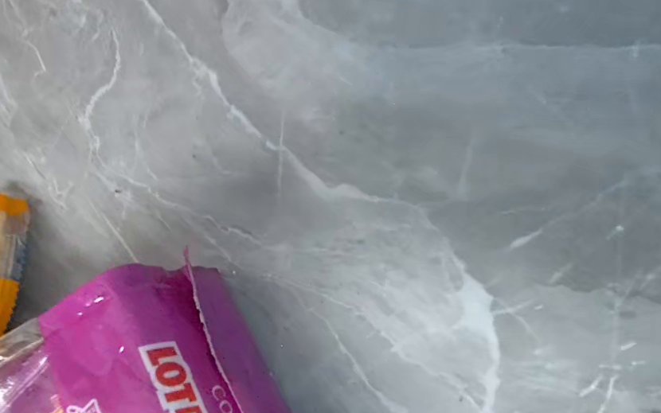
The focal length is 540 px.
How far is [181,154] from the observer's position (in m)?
0.23

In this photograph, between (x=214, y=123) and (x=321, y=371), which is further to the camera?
(x=214, y=123)

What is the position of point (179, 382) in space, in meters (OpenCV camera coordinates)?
(-0.044, 0.047, 0.144)

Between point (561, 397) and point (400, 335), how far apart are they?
0.180 feet

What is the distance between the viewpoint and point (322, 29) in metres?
0.23

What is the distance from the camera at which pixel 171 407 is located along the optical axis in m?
0.14

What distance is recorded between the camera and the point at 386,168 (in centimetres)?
21.5

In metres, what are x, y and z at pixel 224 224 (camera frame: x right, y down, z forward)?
(-0.045, 0.007, 0.217)

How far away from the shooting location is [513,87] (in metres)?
0.21

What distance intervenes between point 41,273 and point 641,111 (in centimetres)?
23.7

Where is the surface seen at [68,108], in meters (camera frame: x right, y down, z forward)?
(-0.121, -0.042, 0.237)

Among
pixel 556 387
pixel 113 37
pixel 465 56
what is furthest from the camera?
pixel 113 37

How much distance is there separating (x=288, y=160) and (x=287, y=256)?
0.118 ft

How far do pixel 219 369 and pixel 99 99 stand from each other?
0.463 ft

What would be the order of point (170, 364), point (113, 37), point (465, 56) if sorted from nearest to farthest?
point (170, 364) → point (465, 56) → point (113, 37)

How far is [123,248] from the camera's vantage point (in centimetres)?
22.1

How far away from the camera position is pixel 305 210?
0.704 feet

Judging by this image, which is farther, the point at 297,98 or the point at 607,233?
the point at 297,98

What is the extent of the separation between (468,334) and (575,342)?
0.03 m

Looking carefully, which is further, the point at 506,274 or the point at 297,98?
the point at 297,98

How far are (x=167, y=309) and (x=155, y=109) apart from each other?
0.10 meters

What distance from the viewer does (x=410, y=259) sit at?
0.678 ft

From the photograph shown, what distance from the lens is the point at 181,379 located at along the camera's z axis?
0.14m
